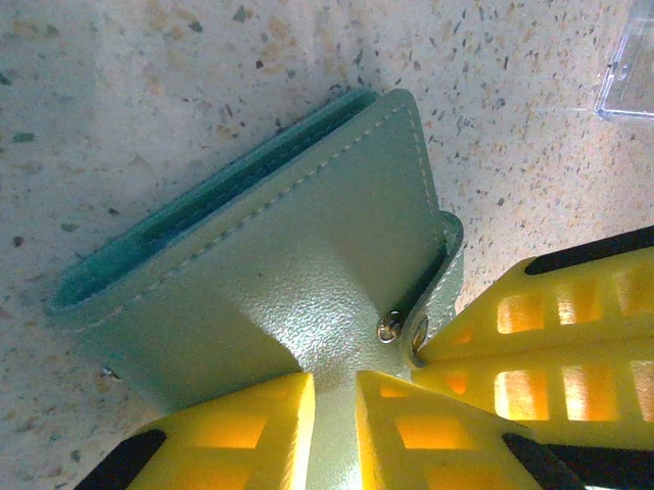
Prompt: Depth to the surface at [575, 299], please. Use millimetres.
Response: Roughly 83 millimetres from the viewpoint.

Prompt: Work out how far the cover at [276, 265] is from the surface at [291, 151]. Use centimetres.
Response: My estimate is 2.5 centimetres.

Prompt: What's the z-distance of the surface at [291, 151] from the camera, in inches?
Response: Roughly 3.2 inches.

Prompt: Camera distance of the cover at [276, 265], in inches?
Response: Somewhere near 2.9 inches.

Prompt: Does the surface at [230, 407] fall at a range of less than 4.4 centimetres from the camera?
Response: no

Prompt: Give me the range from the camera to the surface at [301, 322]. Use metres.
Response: Around 0.082 metres.

